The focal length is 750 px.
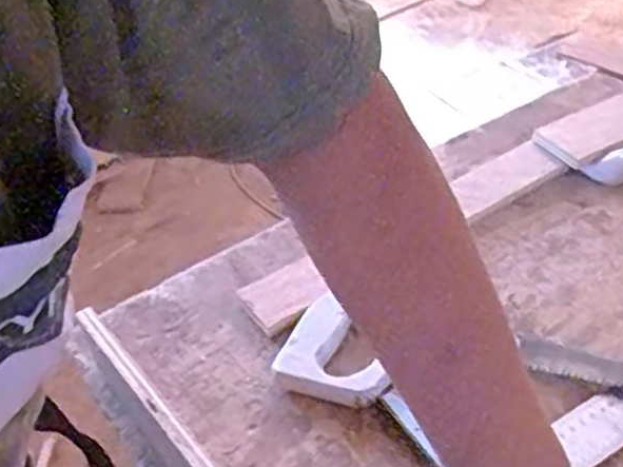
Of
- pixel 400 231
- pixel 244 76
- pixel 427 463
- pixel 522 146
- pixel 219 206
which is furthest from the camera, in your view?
pixel 219 206

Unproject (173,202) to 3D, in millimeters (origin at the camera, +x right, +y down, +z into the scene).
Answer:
(-370, -83, 2054)

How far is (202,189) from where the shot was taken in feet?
6.775

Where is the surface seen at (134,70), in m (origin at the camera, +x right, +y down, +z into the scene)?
(-0.072, -0.067, 0.312)

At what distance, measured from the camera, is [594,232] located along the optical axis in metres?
0.673

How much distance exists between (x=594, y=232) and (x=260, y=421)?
1.143 feet

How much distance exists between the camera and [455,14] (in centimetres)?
276.0

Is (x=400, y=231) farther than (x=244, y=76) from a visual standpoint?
Yes

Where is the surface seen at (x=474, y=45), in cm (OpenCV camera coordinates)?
(58.4, -67.2, 264.6)

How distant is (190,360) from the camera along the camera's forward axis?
0.600 metres

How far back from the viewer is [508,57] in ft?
8.070

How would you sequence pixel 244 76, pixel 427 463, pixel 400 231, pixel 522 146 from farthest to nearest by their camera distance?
pixel 522 146
pixel 427 463
pixel 400 231
pixel 244 76

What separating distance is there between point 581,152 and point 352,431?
1.228ft

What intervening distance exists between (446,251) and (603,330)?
0.273 meters

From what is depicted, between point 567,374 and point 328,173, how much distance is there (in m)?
0.288

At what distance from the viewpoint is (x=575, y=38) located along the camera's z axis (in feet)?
8.752

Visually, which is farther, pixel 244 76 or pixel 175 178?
pixel 175 178

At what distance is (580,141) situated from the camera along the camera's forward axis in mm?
735

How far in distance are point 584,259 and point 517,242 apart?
6.0 centimetres

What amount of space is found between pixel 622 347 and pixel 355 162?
0.323 meters

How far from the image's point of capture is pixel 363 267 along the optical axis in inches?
14.47

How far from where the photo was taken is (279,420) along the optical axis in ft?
1.785
